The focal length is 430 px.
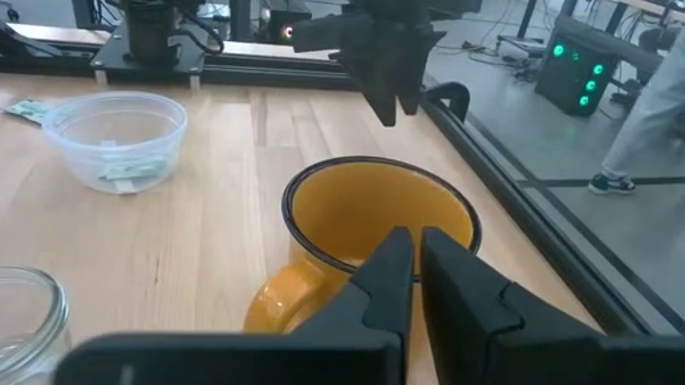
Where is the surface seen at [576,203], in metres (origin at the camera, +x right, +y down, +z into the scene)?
(1.185, 0.057, 2.095)

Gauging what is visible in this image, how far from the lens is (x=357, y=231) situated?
0.294 metres

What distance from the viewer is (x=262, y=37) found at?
8.335 ft

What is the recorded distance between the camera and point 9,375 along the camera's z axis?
19.7 cm

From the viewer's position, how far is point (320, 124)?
522 millimetres

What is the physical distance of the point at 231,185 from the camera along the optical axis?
15.74 inches

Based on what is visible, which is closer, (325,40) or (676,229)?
(325,40)

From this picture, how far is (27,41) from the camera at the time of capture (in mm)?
524

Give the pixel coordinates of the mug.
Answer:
(376, 218)

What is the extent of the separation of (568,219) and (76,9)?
2231mm

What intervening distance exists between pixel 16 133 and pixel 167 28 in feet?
0.677

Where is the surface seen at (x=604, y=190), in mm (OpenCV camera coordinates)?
(1435, -10, 2251)

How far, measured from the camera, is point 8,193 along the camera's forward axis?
0.351 m

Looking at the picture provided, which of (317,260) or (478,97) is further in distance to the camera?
(478,97)

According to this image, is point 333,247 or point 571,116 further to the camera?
point 571,116

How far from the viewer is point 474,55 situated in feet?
12.693

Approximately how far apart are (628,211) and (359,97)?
2091mm

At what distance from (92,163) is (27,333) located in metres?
0.142
